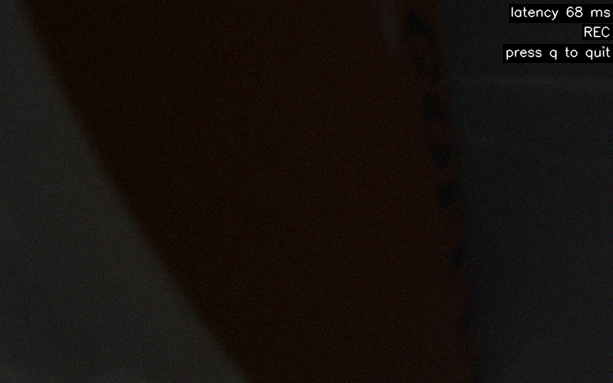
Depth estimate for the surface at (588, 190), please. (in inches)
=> approximately 5.4 inches
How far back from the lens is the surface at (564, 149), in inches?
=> approximately 5.5 inches
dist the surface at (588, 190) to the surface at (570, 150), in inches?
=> approximately 0.5 inches
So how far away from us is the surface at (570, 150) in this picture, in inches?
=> approximately 5.5 inches
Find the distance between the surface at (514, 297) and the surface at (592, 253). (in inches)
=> approximately 1.0 inches
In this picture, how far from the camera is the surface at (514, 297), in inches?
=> approximately 5.8 inches
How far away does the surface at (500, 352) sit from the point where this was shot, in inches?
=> approximately 5.8 inches
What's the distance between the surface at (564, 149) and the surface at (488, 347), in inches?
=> approximately 2.3 inches
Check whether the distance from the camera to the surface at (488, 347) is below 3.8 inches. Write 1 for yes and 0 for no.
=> 0
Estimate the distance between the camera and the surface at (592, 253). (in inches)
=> approximately 5.4 inches
